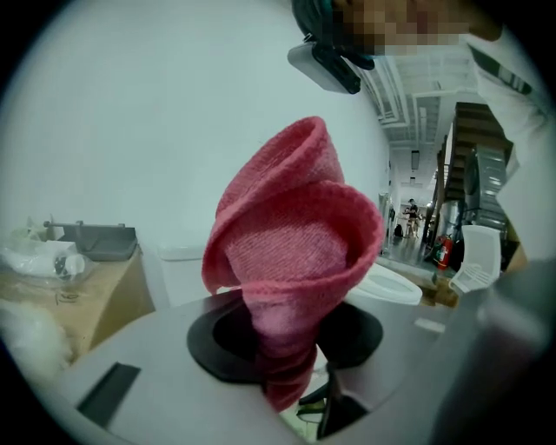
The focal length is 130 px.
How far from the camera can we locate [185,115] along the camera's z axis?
309mm

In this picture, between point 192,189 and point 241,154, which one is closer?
point 192,189

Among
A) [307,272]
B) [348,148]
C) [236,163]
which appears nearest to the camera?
[307,272]

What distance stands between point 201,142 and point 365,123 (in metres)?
1.83

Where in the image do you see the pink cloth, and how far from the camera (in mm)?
(295, 234), 68 mm

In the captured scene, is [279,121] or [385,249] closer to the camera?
[279,121]

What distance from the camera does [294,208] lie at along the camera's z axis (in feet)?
0.22

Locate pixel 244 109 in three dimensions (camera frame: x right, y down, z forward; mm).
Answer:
(-138, -453, 426)

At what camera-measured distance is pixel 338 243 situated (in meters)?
0.07

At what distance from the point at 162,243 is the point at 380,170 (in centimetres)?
258.1

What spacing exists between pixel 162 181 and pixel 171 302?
0.34m

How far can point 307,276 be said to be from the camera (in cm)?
6.5

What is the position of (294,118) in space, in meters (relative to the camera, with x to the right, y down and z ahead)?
(0.080, -0.538, 0.577)

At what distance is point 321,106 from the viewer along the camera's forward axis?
691 millimetres

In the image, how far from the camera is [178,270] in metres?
0.20

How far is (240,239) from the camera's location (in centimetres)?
7.1

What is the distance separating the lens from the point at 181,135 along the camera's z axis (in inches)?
12.58
